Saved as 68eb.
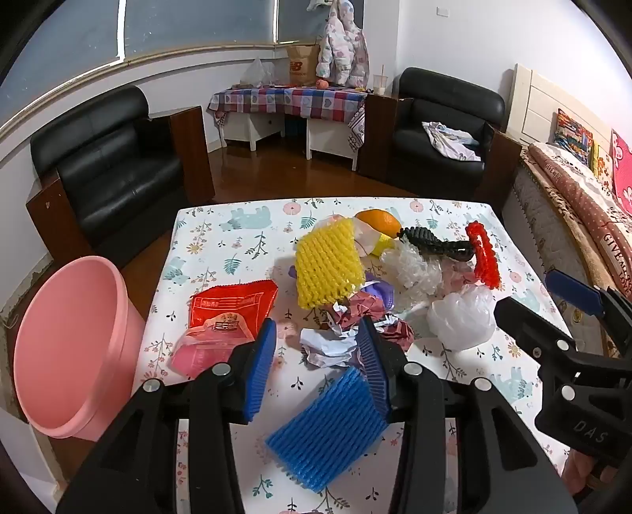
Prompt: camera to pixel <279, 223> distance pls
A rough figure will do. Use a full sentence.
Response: In camera coordinates, pixel <279, 223> has a depth of 31 cm.

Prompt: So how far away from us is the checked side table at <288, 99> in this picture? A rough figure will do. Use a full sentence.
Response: The camera is separated from the checked side table at <288, 99> by 133 cm.

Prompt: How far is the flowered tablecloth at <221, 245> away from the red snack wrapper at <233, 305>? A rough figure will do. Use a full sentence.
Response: Measured in 3D, the distance from the flowered tablecloth at <221, 245> to the red snack wrapper at <233, 305> is 10 cm.

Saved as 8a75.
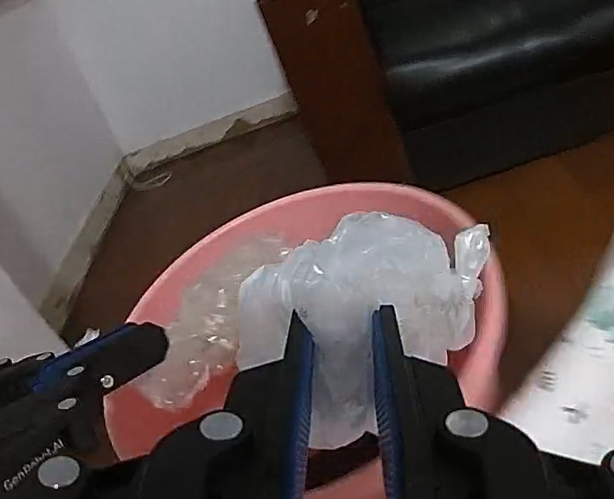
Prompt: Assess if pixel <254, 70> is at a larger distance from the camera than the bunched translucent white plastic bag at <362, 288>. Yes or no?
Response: Yes

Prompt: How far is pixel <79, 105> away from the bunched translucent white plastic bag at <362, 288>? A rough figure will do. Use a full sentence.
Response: In the real scene, pixel <79, 105> and the bunched translucent white plastic bag at <362, 288> are separated by 181 cm, point to point.

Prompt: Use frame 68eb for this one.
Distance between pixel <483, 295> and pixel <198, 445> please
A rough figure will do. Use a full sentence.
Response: The real-world distance between pixel <483, 295> and pixel <198, 445> is approximately 21 cm.

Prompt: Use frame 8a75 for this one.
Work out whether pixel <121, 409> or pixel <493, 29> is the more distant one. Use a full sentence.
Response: Measured from the camera, the farther of pixel <121, 409> and pixel <493, 29> is pixel <493, 29>.

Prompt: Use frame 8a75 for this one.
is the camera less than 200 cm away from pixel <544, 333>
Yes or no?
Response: Yes

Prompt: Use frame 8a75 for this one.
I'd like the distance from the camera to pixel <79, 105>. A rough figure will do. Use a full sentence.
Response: Measured from the camera, pixel <79, 105> is 166 cm away.

